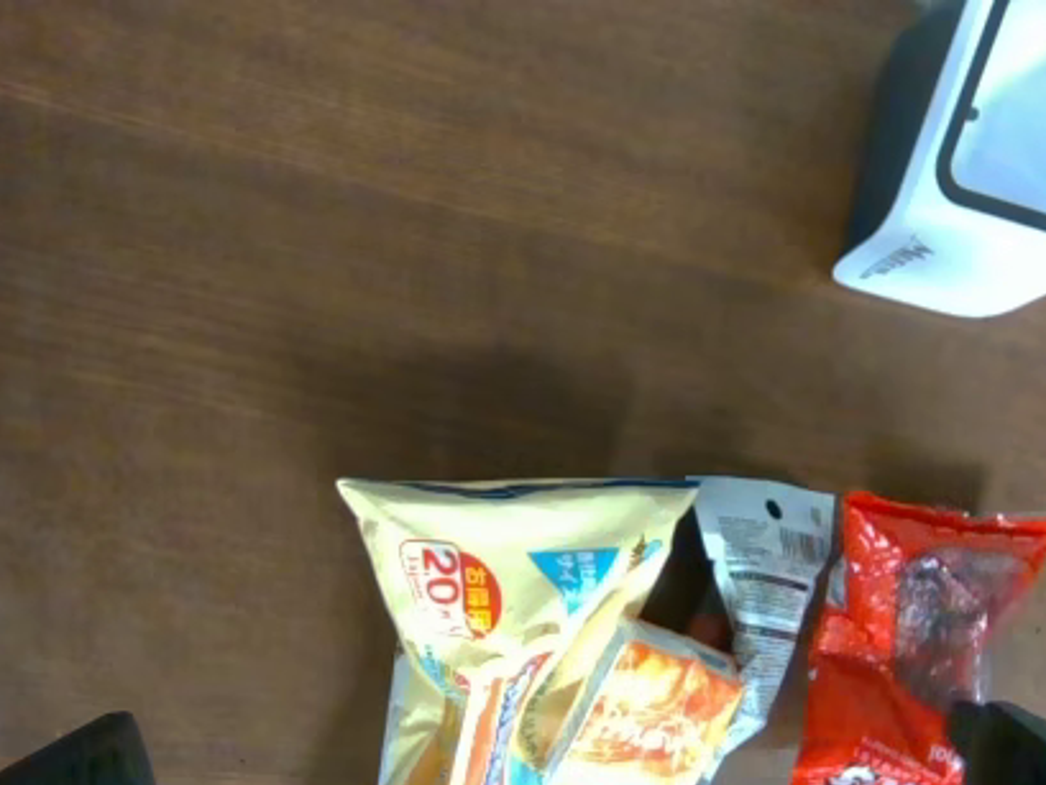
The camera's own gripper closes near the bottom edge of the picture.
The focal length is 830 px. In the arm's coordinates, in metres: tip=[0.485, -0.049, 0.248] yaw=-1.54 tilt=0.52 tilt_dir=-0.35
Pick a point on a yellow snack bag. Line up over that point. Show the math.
Yellow snack bag: at (515, 563)
Spot straight below the gripper: (444, 576)
Gap right in the image ≈ 0.024 m
Gap up in the image ≈ 0.003 m
Image right, in the arm's axes = (cos(yaw), sin(yaw)) = (cos(-1.54), sin(-1.54)) = (0.031, -1.000)
Image up, in the arm's axes = (-sin(yaw), cos(yaw)) = (1.000, 0.031)
Move = gap right × image right + gap up × image up = 0.024 × (0.031, -1.000) + 0.003 × (1.000, 0.031) = (0.004, -0.024) m
Goal = tip + move = (0.485, -0.049) + (0.004, -0.024) = (0.489, -0.073) m
Length of the move = √(0.004² + (-0.024)²) = 0.024 m
Lined up to begin with (within 0.02 m)? 0.024 ≥ 0.02, so no
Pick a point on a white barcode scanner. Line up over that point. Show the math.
White barcode scanner: at (1019, 77)
Spot straight below the gripper: (444, 576)
Gap right in the image ≈ 0.214 m
Gap up in the image ≈ 0.187 m
Image right, in the arm's axes = (cos(yaw), sin(yaw)) = (cos(-1.54), sin(-1.54)) = (0.031, -1.000)
Image up, in the arm's axes = (-sin(yaw), cos(yaw)) = (1.000, 0.031)
Move = gap right × image right + gap up × image up = 0.214 × (0.031, -1.000) + 0.187 × (1.000, 0.031) = (0.194, -0.208) m
Goal = tip + move = (0.485, -0.049) + (0.194, -0.208) = (0.679, -0.257) m
Length of the move = √(0.194² + (-0.208)²) = 0.284 m
Lined up to begin with (within 0.02 m)? 0.284 ≥ 0.02, so no
